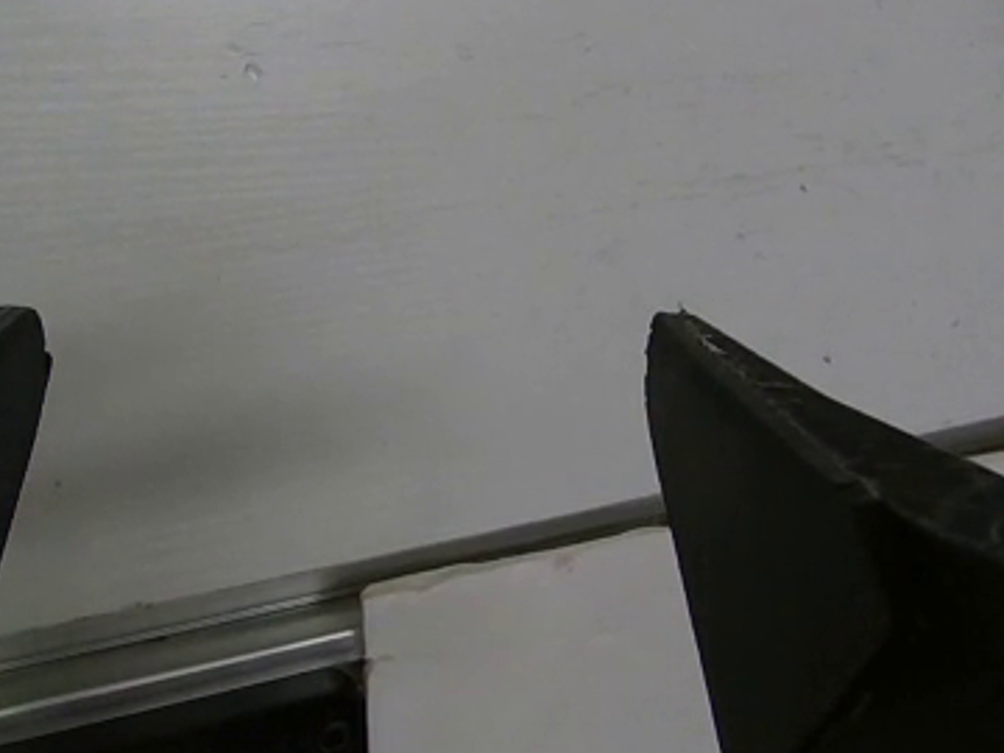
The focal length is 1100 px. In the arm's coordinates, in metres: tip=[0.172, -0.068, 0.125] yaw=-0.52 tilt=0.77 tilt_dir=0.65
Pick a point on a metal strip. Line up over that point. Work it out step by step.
Metal strip: pixel (93, 670)
Spot straight below the gripper: (180, 198)
Gap right in the picture ≈ -0.025 m
Gap up in the picture ≈ -0.119 m
Picture right, in the arm's axes = (cos(yaw), sin(yaw)) = (cos(-0.52), sin(-0.52)) = (0.868, -0.497)
Picture up, in the arm's axes = (-sin(yaw), cos(yaw)) = (0.497, 0.868)
Move = gap right · picture right + gap up · picture up = -0.025 · (0.868, -0.497) + (-0.119) · (0.497, 0.868) = (-0.081, -0.091) m
Goal = tip + move = (0.172, -0.068) + (-0.081, -0.091) = (0.091, -0.159) m
Length of the move = √((-0.081)² + (-0.091)²) = 0.122 m
Lined up to begin with (within 0.02 m)? 0.122 ≥ 0.02, so no
